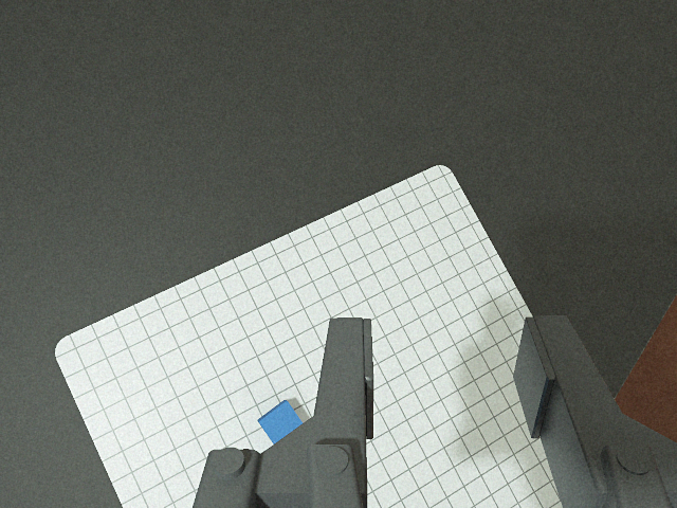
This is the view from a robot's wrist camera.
Question: Estimate the camera's range to the block at (279,421). In inches, please.
Answer: 14.8

Question: How far is point (645,152) from me, looking through this camera, in inches?
Answer: 19.7

Question: Tell me the distance from the viewpoint to point (447,459). In inches, please.
Answer: 16.2

Question: If I'm looking through this camera, how far away is point (96,274), in inches?
Answer: 15.7

Question: How far does point (66,365) lie from the point of view of this shot, in inches?
Answer: 15.0

